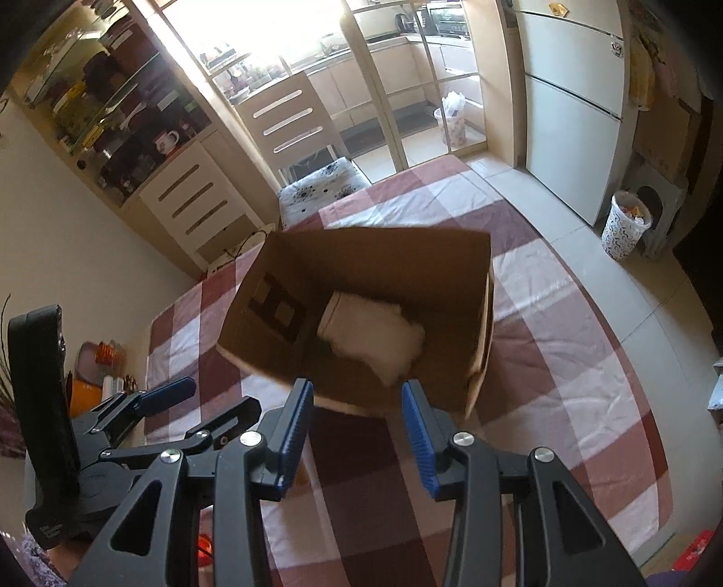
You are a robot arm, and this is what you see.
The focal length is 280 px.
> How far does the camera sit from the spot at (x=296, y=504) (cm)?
Approximately 30.1 centimetres.
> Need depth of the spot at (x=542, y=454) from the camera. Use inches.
Approximately 2.6 inches.
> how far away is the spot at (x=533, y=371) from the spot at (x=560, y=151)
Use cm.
Approximately 138.6 centimetres.
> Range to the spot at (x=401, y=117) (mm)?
Approximately 1824 millimetres.
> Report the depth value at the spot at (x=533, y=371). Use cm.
Approximately 28.1 centimetres.
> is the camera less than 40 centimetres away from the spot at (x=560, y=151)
No.
